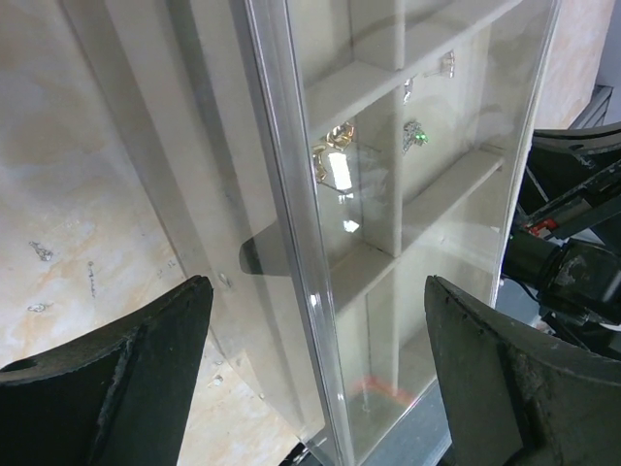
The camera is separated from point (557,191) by 11.9 inches.
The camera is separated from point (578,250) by 17.9 inches.
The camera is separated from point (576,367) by 2.8 inches.
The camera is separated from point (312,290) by 4.5 inches.
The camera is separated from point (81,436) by 2.7 inches.
